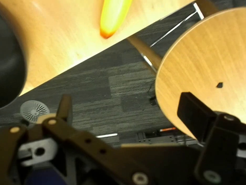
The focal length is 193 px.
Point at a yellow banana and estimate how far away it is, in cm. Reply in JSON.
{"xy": [113, 17], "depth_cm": 27.8}
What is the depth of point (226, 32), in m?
0.425
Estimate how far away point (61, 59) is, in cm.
34.1
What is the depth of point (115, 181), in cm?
6.9
